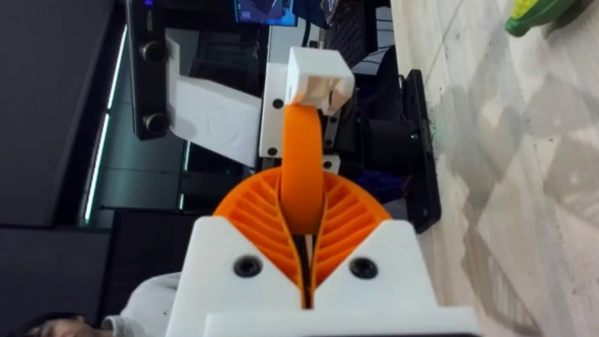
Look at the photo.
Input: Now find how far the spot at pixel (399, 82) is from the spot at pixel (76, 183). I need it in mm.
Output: 2199 millimeters
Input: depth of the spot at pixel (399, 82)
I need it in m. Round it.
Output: 0.53 meters
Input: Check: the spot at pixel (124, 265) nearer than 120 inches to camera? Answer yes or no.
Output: Yes
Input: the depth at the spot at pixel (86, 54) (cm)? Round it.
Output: 237 centimeters
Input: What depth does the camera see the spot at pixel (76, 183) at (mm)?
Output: 2196 millimeters
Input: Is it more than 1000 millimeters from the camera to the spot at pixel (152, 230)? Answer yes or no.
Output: Yes
